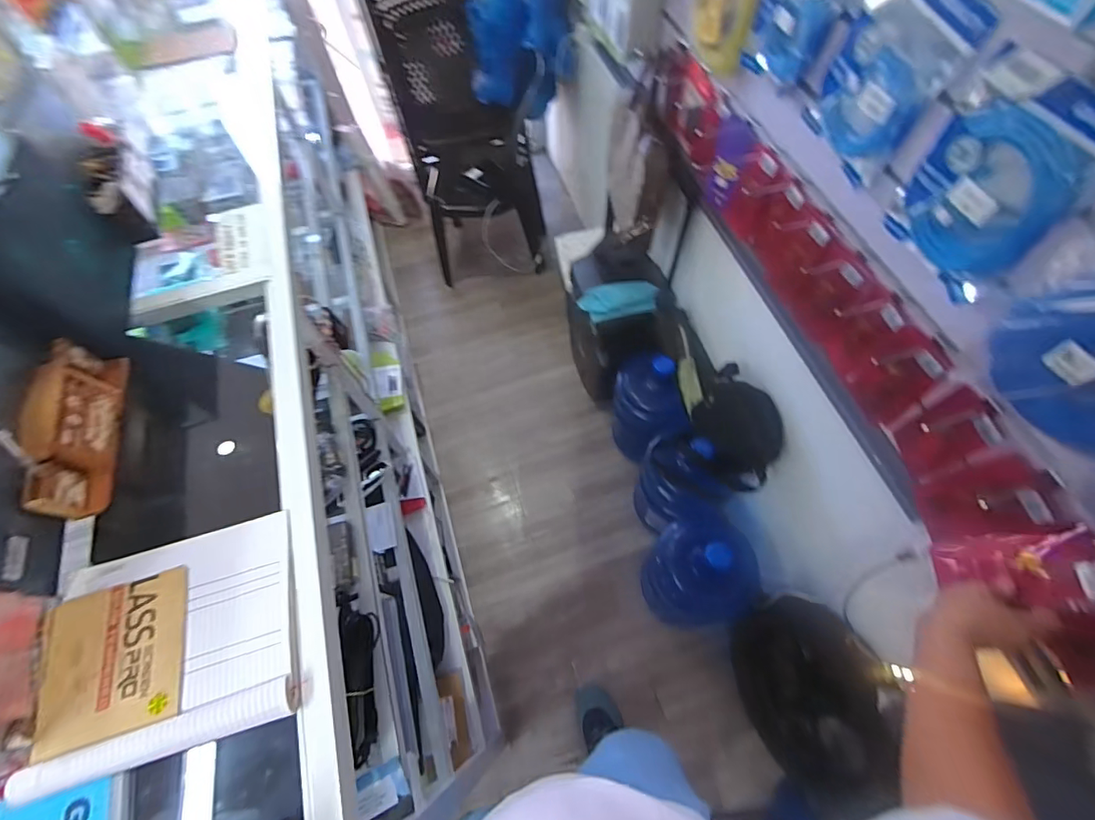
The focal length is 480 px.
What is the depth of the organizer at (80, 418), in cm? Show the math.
Opposite edges: (80, 346), (56, 518)
Real size ~ 21.7 cm
Size in the image = sqrt((80 - 56)**2 + (518 - 346)**2) = 174 px
Depth = focal length * real size / size in the image = 480 * 21.7 / 174 = 59.9 cm
